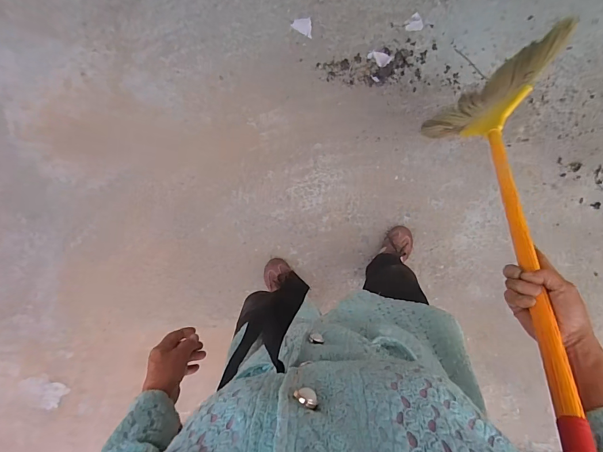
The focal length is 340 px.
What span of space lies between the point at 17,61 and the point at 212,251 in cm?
80.3

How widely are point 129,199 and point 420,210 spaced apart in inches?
37.51

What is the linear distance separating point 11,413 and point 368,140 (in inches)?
60.06

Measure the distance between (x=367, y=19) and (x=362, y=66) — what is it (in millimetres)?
136

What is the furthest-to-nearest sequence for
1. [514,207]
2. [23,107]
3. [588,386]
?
[23,107], [514,207], [588,386]

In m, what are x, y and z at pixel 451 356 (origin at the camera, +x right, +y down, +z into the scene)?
(0.218, 0.189, 0.478)

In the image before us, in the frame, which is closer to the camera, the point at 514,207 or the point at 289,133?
the point at 514,207

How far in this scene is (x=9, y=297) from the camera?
1.221 m

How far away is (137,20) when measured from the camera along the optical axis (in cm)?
111.1

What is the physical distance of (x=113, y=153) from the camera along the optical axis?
116.8 centimetres

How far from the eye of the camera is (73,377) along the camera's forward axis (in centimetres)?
127.6

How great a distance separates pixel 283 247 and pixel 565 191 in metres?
0.969

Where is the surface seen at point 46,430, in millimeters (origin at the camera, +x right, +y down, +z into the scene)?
(-875, 712, 1306)

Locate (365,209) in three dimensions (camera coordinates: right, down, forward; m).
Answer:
(0.216, -0.057, 1.134)

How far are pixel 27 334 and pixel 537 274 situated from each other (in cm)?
147.4

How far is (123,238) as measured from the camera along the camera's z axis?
1.201 metres

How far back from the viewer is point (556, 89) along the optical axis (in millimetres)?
1019

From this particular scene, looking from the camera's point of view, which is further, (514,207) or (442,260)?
(442,260)

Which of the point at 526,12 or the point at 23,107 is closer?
the point at 526,12

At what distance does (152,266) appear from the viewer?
1215mm

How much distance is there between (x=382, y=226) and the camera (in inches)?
44.55

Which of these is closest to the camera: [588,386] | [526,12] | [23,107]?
[588,386]

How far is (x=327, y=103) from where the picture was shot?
3.622 ft
